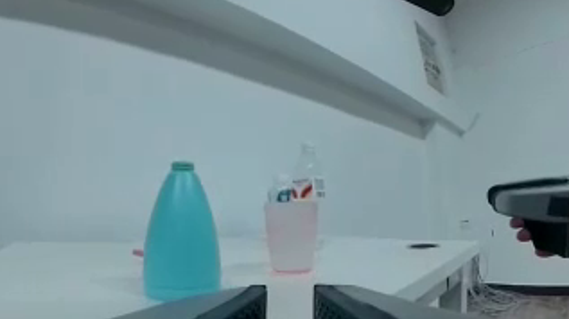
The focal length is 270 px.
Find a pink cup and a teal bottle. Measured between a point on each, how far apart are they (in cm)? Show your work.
Pink cup: at (291, 233), depth: about 35.0 cm
Teal bottle: at (182, 230), depth: about 24.8 cm
Offset across the image: about 11.2 cm
Depth offset = 35.0 - 24.8 = 10.2 cm
Straight-line distance = sqrt(offset across the image^2 + depth offset^2) = sqrt(11.2^2 + 10.2^2) = 15.1 cm
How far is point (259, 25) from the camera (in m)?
0.90
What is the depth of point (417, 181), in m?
1.67
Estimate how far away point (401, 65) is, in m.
1.46
